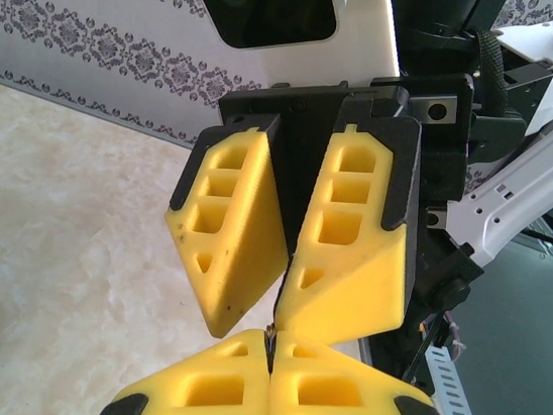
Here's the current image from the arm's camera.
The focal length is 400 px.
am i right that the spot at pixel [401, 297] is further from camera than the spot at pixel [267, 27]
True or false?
false
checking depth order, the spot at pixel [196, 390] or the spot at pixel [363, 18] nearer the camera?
spot at pixel [196, 390]
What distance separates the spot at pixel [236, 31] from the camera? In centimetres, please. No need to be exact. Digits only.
14
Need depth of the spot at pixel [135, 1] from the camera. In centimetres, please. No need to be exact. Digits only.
58
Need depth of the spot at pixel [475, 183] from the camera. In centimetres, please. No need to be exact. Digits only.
42
